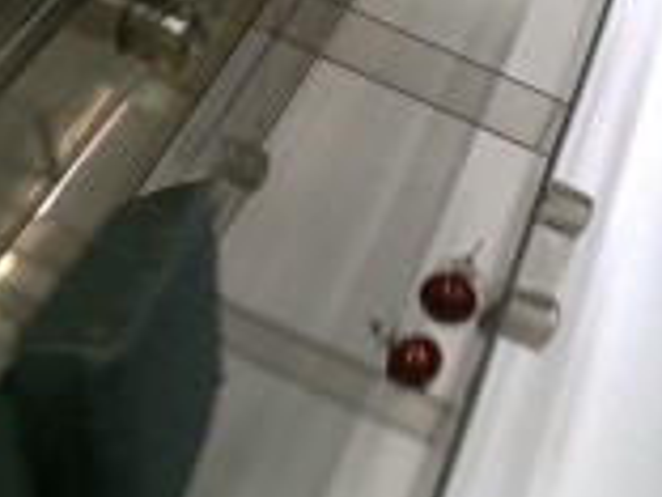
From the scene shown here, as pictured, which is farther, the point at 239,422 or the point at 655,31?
the point at 655,31

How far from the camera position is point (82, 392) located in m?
0.066

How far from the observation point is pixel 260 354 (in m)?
0.209

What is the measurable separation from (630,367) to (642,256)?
31mm

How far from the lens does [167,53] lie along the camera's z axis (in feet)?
0.451

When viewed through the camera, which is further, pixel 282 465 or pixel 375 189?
pixel 375 189

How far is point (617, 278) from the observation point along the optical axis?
0.226m

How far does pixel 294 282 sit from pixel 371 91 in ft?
0.204

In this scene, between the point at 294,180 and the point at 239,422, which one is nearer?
the point at 239,422

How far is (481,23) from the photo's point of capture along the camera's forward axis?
0.264 metres

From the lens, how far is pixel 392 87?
0.798 ft

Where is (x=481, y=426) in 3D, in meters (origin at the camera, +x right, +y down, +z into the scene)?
(0.034, 0.039, 0.204)

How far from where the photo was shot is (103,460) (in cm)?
6.8

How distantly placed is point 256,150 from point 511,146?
7.4 centimetres

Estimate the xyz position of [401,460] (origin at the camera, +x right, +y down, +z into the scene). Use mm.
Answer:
(15, 45, 200)

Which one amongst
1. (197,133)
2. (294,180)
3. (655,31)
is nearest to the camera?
(197,133)

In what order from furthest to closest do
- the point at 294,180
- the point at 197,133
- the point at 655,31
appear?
the point at 655,31
the point at 294,180
the point at 197,133

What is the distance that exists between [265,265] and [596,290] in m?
0.081

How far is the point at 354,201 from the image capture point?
231 mm

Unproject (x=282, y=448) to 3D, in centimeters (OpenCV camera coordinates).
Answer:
(-1.0, 4.2, 19.9)

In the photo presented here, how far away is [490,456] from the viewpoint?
201 mm

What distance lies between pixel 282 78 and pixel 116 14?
96 millimetres

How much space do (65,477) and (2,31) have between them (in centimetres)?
6.4
